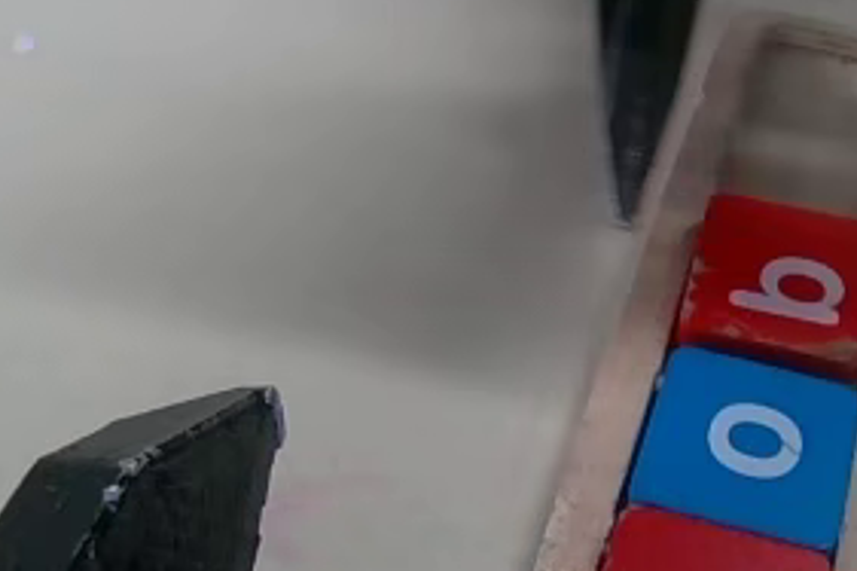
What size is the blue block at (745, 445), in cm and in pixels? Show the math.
Physical size ≈ 3.0 cm
Edge pixels: (652, 421), (849, 472)
Size in pixels = √((849 − 652)² + (472 − 421)²) = 203 px
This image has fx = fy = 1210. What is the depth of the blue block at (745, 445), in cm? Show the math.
Depth = focal length × physical size ÷ size in pixels = 1210 × 3.0 ÷ 203 = 17.9 cm
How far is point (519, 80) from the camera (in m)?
0.253
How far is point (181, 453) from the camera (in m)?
0.082
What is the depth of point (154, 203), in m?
0.226
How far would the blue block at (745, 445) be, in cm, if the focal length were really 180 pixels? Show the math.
Depth = focal length × physical size ÷ size in pixels = 180 × 3.0 ÷ 203 = 2.7 cm
